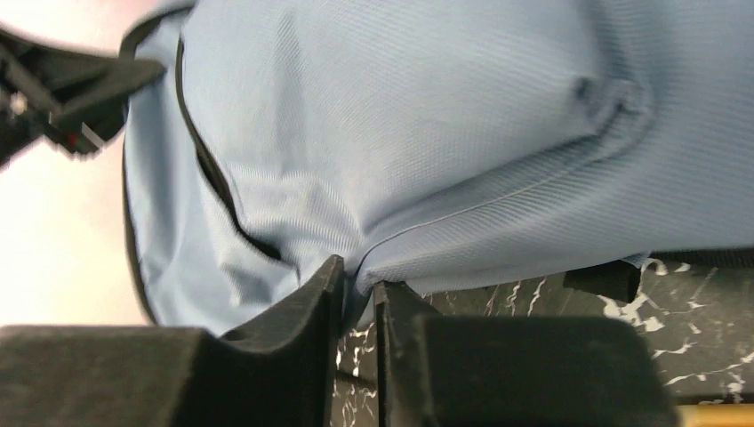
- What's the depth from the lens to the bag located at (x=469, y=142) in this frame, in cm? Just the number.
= 11.3
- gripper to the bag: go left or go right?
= right
